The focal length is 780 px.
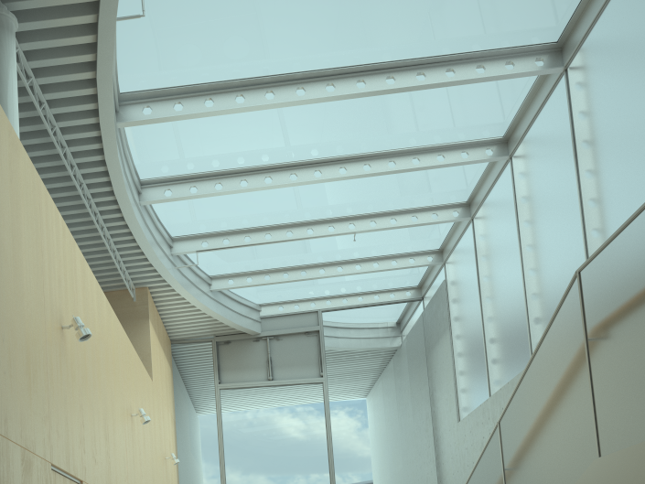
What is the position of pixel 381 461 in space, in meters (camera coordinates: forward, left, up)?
(13.79, -1.12, -3.83)

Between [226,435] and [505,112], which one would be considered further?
[226,435]

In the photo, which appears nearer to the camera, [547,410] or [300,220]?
[547,410]

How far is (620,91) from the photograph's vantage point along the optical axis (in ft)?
24.9

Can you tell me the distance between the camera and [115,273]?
11.0 m

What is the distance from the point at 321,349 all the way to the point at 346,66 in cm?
696

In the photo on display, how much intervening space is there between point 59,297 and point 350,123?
4504 mm

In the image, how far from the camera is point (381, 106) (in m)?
9.31

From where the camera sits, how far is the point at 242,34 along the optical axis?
780 centimetres

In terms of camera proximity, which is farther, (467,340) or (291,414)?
(291,414)

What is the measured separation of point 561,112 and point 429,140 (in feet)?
5.65

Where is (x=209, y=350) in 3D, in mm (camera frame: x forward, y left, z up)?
(14399, 2076, -1907)

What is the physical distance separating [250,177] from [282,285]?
423cm

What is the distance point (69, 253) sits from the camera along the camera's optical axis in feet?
21.4

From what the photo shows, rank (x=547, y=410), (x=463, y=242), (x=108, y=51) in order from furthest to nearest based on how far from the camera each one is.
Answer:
(x=463, y=242)
(x=108, y=51)
(x=547, y=410)

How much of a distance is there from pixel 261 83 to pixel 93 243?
10.3 ft

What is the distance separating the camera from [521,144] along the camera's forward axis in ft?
32.9

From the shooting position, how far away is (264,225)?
11.6m

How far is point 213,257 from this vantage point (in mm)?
12371

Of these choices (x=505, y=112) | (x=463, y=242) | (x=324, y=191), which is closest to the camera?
(x=505, y=112)

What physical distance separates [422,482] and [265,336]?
3947mm

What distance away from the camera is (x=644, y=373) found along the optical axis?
357cm

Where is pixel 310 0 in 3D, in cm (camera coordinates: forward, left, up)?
(758, 12, 192)
